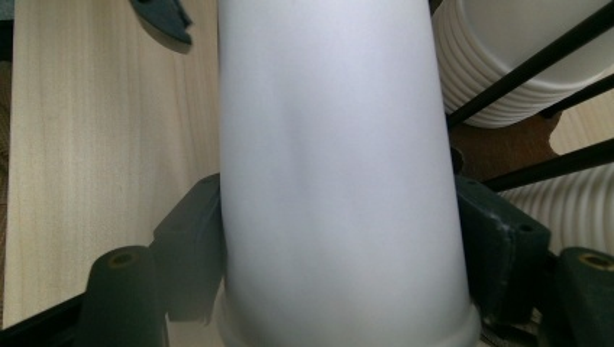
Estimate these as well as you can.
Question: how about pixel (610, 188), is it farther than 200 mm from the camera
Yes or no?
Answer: No

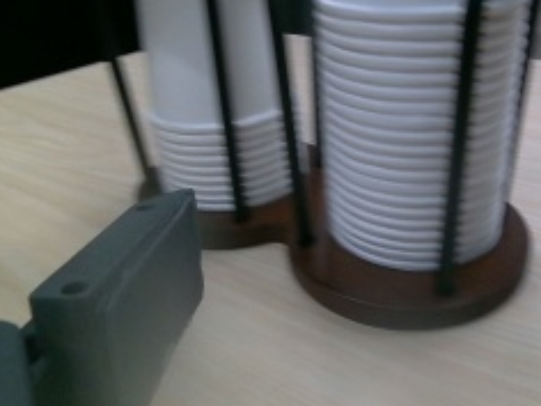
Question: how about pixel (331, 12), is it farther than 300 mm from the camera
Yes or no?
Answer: No

